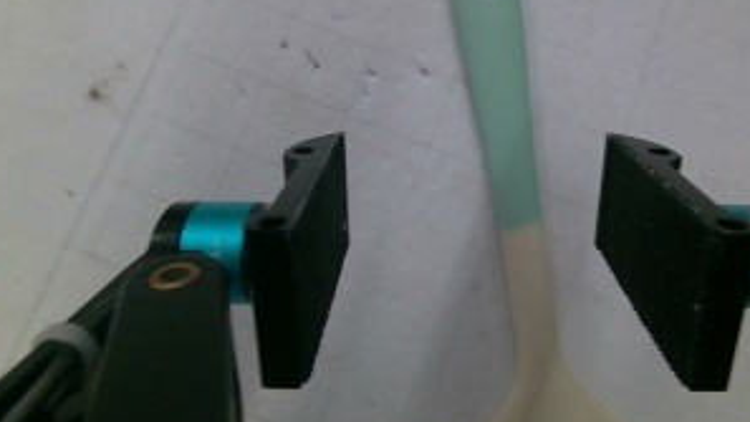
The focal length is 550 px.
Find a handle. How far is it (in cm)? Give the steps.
Position in the image: (486, 6)
Endpoints: (459, 44), (525, 36)
Size in pixels = sqrt((525 - 459)^2 + (44 - 36)^2) = 66 px
Physical size: about 1.8 cm
Depth = focal length * physical size / size in pixels = 550 * 1.8 / 66 = 15.0 cm
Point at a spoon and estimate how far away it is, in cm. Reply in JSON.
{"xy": [554, 420], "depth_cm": 13.5}
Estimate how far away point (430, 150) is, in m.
0.15
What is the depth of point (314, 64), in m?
0.15
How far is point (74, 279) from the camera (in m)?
0.14
